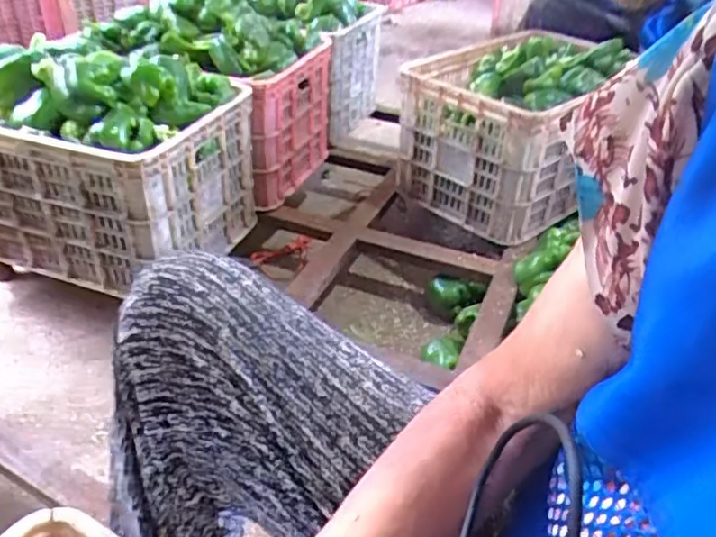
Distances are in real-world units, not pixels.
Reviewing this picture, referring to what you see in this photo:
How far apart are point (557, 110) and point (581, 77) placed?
215 mm

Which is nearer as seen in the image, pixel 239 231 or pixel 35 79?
pixel 35 79

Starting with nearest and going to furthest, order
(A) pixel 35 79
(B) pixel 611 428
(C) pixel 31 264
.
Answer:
(B) pixel 611 428 → (A) pixel 35 79 → (C) pixel 31 264

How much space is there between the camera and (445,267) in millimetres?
1258

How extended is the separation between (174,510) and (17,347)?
29.92 inches

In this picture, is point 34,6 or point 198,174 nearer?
point 198,174

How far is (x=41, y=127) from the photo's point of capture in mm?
965

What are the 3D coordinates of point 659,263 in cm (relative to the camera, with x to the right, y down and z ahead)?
(11.6, -0.2, 24.1)

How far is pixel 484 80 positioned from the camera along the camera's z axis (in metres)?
1.382

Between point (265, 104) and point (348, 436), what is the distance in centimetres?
94.3

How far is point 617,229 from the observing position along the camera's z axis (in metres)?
0.274

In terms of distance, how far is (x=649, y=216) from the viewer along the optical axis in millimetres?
251

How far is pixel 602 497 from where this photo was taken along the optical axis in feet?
0.899

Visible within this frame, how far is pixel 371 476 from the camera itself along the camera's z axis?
37.0 cm

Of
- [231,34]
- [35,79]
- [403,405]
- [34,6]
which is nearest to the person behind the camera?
[403,405]

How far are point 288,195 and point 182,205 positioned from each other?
0.422 meters

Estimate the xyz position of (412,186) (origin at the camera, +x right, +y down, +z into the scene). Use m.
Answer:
(0.130, -0.195, 1.484)

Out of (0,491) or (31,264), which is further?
(31,264)

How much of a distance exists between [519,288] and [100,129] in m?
0.760

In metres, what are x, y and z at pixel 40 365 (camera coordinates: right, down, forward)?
(-0.558, 0.170, 1.099)

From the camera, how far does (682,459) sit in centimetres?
23.8

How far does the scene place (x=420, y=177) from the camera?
1390 mm

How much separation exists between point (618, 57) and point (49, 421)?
53.88 inches
